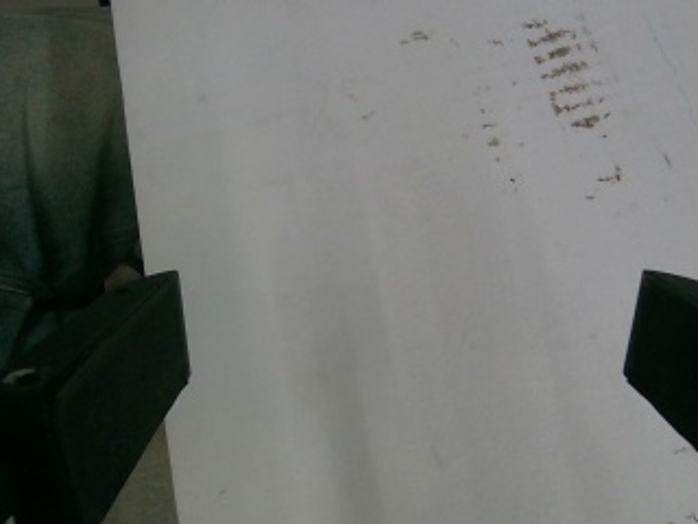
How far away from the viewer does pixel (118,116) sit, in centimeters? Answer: 37.1
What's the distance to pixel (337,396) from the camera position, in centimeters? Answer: 21.4
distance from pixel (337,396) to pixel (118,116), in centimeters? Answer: 29.1
